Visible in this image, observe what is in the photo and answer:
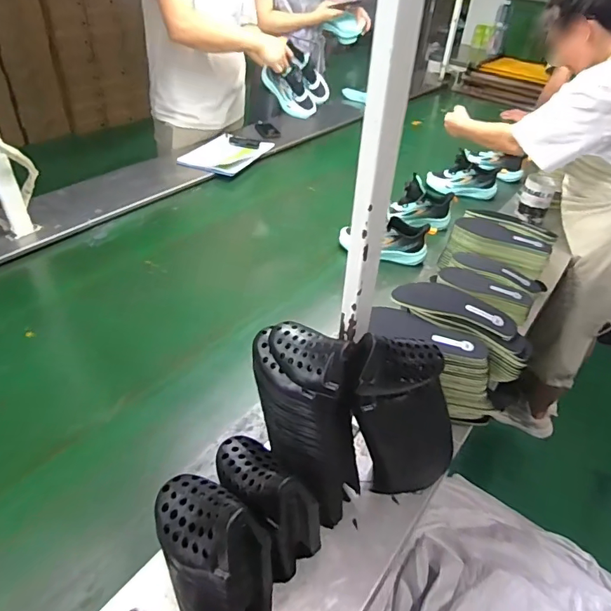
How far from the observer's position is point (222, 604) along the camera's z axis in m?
0.458

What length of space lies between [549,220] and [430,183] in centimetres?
36.8

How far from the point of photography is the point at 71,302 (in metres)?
0.965

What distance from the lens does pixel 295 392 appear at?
55.4 cm

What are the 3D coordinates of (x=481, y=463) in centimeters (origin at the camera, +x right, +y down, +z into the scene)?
(55.3, 49.4, 146.8)

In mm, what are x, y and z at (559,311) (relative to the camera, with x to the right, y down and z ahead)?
(686, 15, 1249)

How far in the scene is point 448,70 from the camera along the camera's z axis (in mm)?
2400

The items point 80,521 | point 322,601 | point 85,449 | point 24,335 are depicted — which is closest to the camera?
point 322,601

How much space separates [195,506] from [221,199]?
3.351 feet

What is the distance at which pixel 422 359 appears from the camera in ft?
1.842

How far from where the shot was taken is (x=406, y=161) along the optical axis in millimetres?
2448

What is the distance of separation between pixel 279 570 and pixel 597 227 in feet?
3.569

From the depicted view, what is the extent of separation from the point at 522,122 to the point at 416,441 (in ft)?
2.991

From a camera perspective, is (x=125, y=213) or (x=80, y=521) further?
(x=125, y=213)

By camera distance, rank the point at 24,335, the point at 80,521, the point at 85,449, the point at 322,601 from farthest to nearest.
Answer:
1. the point at 24,335
2. the point at 85,449
3. the point at 80,521
4. the point at 322,601

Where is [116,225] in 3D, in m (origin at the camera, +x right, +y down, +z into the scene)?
(-0.479, -0.203, 1.173)

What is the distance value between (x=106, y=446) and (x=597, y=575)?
98.5 centimetres

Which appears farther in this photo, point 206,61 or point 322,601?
point 206,61

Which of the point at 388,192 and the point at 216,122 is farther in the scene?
the point at 216,122

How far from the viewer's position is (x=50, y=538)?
0.620 meters

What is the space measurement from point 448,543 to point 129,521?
0.639 meters

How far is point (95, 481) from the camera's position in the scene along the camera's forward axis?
2.240 ft

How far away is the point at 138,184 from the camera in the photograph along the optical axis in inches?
53.16
